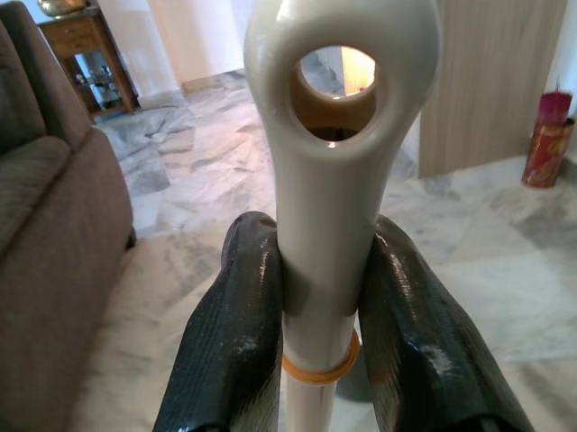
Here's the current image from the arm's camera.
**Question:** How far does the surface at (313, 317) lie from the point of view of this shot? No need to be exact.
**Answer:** approx. 9 centimeters

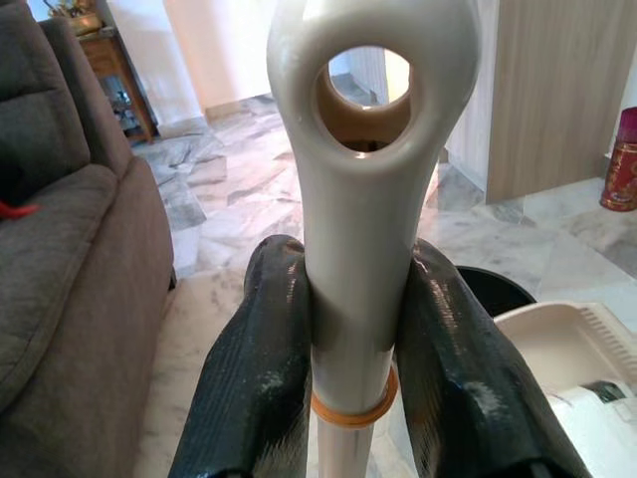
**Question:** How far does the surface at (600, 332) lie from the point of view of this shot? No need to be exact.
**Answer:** approx. 51 centimeters

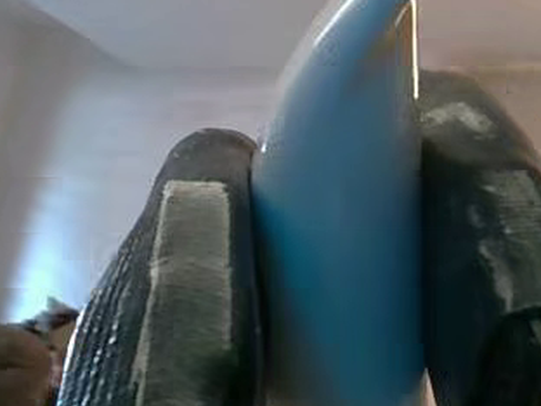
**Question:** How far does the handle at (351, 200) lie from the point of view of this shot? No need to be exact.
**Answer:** approx. 7 centimeters

